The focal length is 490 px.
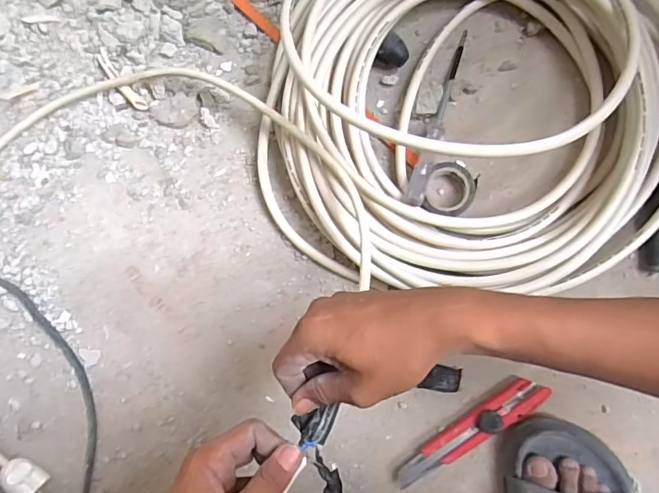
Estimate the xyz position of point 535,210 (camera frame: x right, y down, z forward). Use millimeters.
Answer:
(196, -35, 471)

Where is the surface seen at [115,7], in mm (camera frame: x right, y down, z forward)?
(-238, -265, 548)

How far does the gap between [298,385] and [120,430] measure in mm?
275

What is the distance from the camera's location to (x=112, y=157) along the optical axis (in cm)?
54.7

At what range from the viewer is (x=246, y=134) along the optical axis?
1.759 ft

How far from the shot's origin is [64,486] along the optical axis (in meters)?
0.519

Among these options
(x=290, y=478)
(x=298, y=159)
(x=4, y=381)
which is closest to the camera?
(x=290, y=478)

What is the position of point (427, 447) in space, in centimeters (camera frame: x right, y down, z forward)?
(9.5, 19.6, 48.0)

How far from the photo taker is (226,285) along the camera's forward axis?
523 mm

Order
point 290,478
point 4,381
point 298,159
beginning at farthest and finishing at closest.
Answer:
point 4,381
point 298,159
point 290,478

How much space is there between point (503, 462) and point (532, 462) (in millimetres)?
29

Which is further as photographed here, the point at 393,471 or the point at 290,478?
the point at 393,471

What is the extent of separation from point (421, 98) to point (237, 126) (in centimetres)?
19.7

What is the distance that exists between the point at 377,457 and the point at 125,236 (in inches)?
13.92

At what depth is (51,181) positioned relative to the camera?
55.3 cm

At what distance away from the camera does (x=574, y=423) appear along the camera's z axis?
1.548 ft

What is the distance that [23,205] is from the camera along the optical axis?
1.812 feet

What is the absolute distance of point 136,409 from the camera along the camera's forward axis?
52.0 cm

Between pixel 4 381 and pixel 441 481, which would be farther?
pixel 4 381

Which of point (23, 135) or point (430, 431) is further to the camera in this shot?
point (23, 135)

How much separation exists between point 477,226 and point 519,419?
0.190 metres

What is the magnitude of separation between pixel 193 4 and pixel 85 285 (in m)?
0.332

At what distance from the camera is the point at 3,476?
0.491m
